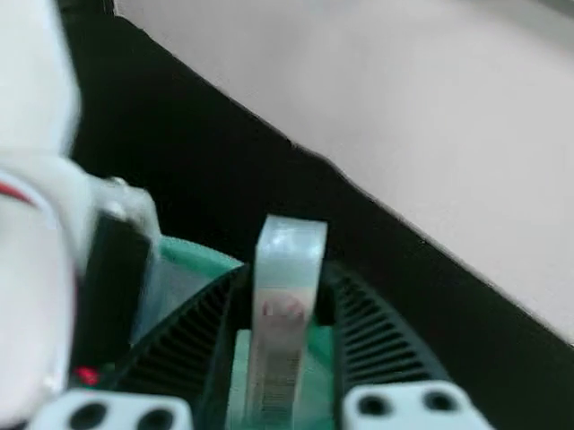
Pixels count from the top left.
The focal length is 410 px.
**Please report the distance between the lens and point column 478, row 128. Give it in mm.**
It's 303 mm away.

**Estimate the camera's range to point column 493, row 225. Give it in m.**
Point column 493, row 225 sits about 0.345 m away.

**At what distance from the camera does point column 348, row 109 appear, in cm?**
Close to 36.7 cm.

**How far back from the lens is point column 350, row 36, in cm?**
The depth is 32.2 cm.

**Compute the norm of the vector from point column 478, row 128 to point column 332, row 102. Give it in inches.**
It comes to 5.1 in.

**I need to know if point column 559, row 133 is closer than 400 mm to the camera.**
yes

